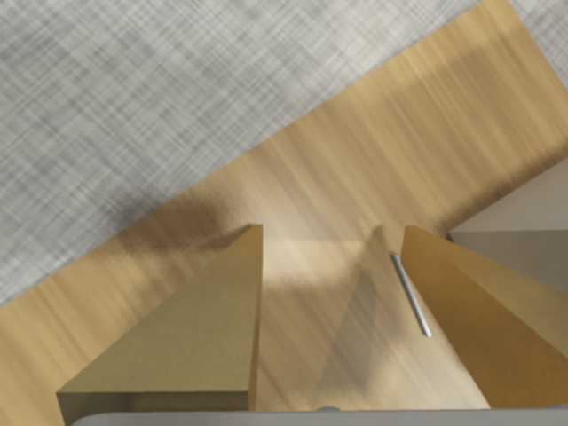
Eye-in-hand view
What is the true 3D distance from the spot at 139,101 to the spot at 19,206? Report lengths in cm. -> Looks like 6.6 cm.
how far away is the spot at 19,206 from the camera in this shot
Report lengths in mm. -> Around 139 mm.
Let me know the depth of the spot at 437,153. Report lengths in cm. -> The depth is 16.5 cm.
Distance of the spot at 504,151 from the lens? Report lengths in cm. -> I'd estimate 17.0 cm.
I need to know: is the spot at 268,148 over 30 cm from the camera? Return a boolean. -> false
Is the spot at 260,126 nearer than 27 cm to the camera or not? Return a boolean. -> true
